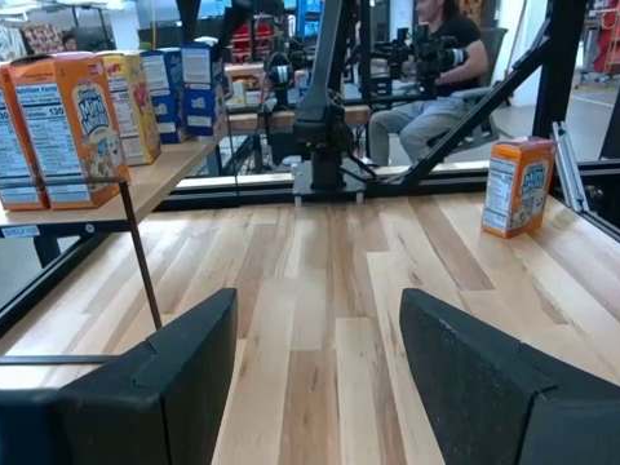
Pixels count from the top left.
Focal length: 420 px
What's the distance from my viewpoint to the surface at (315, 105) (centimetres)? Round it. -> approx. 69 centimetres
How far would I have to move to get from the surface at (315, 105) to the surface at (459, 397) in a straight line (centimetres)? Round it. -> approx. 65 centimetres
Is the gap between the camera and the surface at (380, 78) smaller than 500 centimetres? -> yes
